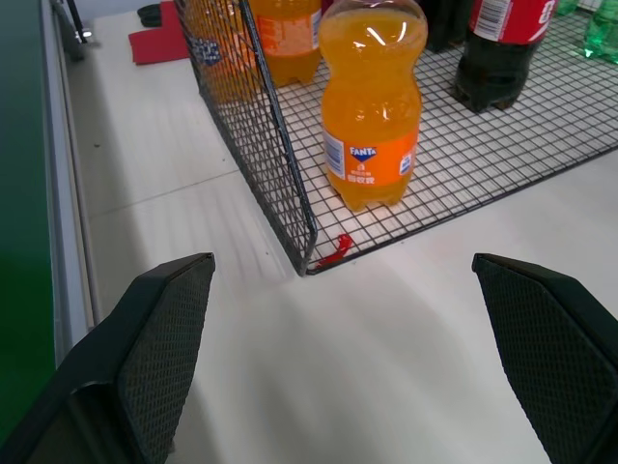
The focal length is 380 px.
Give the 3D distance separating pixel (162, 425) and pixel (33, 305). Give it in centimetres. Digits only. 12.5
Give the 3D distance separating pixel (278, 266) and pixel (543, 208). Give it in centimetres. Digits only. 19.4
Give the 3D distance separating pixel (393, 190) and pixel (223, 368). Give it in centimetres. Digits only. 15.5
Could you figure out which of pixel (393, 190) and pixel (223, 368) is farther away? pixel (393, 190)
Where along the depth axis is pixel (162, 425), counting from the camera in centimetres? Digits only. 6.8
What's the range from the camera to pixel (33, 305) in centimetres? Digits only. 15.7
